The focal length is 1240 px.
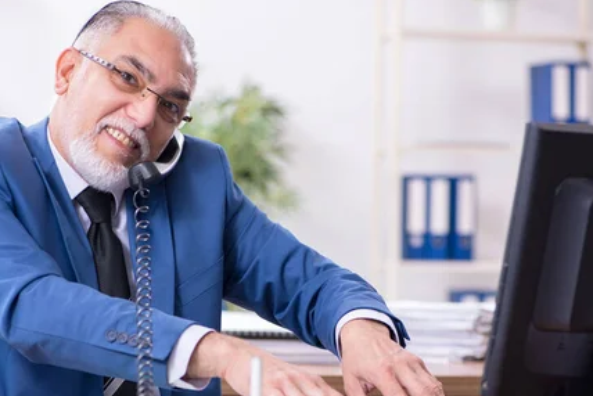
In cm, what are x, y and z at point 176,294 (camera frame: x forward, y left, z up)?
(208, 20, -16)

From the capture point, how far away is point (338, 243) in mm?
5094

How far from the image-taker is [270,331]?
2652mm

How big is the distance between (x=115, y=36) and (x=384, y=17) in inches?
124

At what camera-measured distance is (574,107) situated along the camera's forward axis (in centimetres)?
492

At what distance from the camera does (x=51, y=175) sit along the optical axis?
2022 mm

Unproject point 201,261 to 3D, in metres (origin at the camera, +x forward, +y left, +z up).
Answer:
(2.12, 0.16, -0.11)

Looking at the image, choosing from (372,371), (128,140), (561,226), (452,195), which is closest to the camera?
(561,226)

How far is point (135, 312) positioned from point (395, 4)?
3.35 meters

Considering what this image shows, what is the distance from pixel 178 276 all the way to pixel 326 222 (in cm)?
302

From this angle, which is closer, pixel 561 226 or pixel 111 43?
pixel 561 226

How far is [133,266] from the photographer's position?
2.02m

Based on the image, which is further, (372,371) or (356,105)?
(356,105)

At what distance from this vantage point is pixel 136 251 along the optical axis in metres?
2.02

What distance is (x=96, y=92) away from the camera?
2.11 m

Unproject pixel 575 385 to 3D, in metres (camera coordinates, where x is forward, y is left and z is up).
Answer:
(1.42, -0.32, -0.21)

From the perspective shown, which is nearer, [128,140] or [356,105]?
[128,140]

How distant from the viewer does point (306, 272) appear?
2216 millimetres

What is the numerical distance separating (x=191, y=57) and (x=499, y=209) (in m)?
3.32

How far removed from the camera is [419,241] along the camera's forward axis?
4794 millimetres

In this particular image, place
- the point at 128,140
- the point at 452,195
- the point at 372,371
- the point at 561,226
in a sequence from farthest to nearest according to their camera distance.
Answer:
1. the point at 452,195
2. the point at 128,140
3. the point at 372,371
4. the point at 561,226

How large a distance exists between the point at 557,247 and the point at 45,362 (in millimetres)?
753

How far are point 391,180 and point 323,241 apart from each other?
18.2 inches
